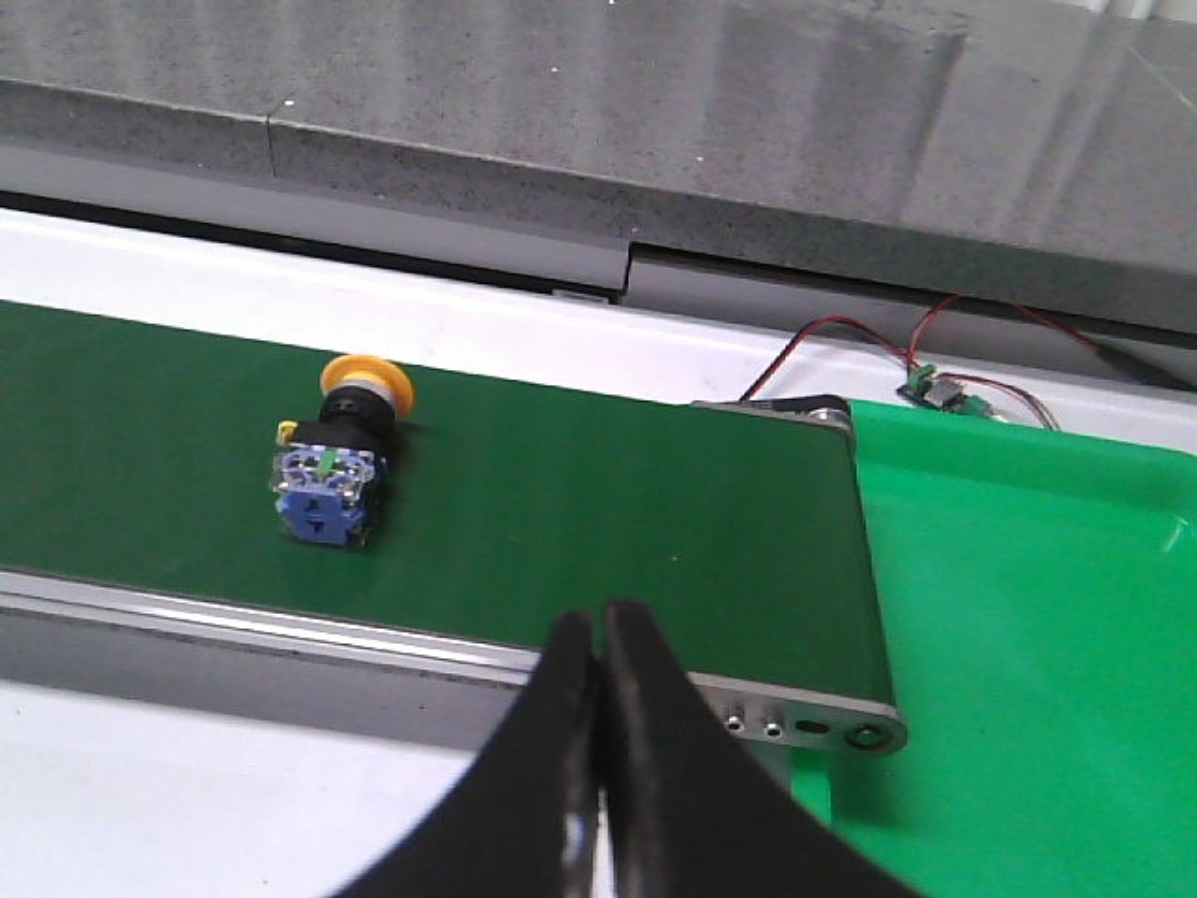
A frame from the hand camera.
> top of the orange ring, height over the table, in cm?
9.9
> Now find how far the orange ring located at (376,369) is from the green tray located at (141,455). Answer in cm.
9.7
